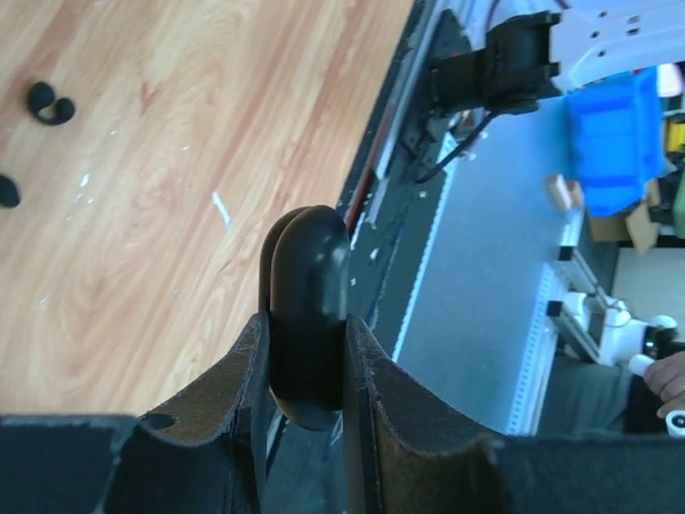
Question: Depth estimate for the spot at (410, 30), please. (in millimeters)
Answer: Depth: 569 millimeters.

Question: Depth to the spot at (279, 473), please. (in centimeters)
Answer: I'd estimate 44.0 centimeters.

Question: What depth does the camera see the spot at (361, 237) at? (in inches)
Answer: Around 20.3 inches.

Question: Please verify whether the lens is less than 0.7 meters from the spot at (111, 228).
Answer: Yes.

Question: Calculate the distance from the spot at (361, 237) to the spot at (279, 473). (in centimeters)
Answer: 24.2 centimeters

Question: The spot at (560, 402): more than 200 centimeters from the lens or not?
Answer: No.

